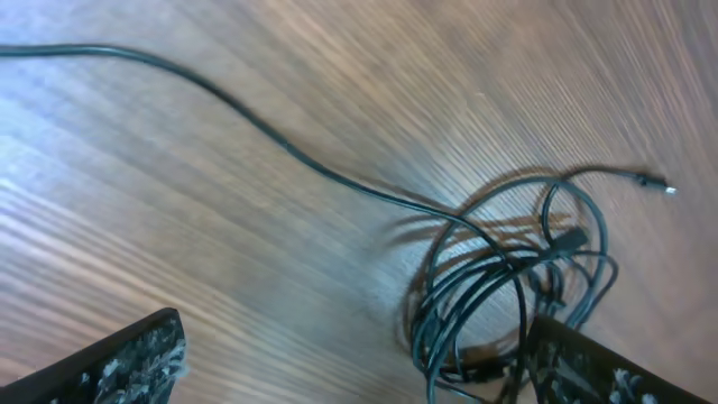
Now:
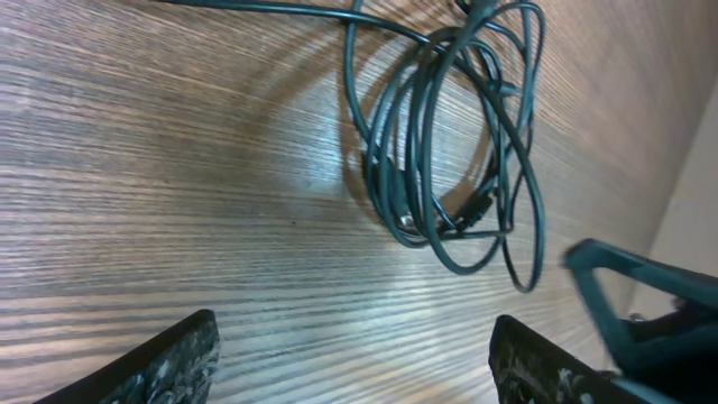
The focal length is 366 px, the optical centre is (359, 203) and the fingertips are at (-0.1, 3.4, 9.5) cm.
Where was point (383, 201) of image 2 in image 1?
[418, 331]
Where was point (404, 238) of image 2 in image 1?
[420, 362]
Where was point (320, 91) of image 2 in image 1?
[414, 249]
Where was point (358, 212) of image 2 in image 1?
[399, 328]
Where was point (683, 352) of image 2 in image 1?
out of view
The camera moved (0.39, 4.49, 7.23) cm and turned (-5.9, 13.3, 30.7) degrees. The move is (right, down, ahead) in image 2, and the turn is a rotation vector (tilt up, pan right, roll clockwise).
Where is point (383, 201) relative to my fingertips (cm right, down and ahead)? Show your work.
Same point in image 1: (418, 331)
Lens distortion: small
Without the rotation = (418, 331) rotated by (5.9, -13.3, -30.7) degrees = (380, 265)
Shift in y = 265 - 201 = 64 px
Pixels from centre = 265 - 203 = 62 px
Depth = (focal length × move down - pixels from centre × move ahead) / shift = (366 × 4.49 - 62 × 7.23) / 64 = (1643.34 - 448.26) / 64 = 1195.08 / 64 = 18.7 cm
Right of the camera = (x - centre x) × depth / focal length = (383 - 359) × 18.7 / 366 = 1.2 cm
Down from the camera = (y - centre y) × depth / focal length = (201 - 203) × 18.7 / 366 = -0.1 cm
From the fingertips = (right, down, depth) - fingertips = (1.2, -0.1, 18.7) - (-0.1, 3.4, 9.5) = (1.3, -3.5, 9.2) cm
If I closed now, would that point be between the fingertips? no
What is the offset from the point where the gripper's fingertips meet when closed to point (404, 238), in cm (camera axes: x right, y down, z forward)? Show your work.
Same point in image 1: (420, 362)
Lens distortion: small
Without the rotation = (420, 362) rotated by (5.9, -13.3, -30.7) degrees = (396, 288)
Shift in y = 288 - 238 = 50 px
Pixels from centre = 288 - 203 = 85 px
Depth = (focal length × move down - pixels from centre × move ahead) / shift = (366 × 4.49 - 85 × 7.23) / 50 = (1643.34 - 614.55) / 50 = 1028.79 / 50 = 20.6 cm
Right of the camera = (x - centre x) × depth / focal length = (404 - 359) × 20.6 / 366 = 2.5 cm
Down from the camera = (y - centre y) × depth / focal length = (238 - 203) × 20.6 / 366 = 2.0 cm
From the fingertips = (right, down, depth) - fingertips = (2.5, 2.0, 20.6) - (-0.1, 3.4, 9.5) = (2.6, -1.4, 11.1) cm
If I closed now, would that point be between the fingertips? no
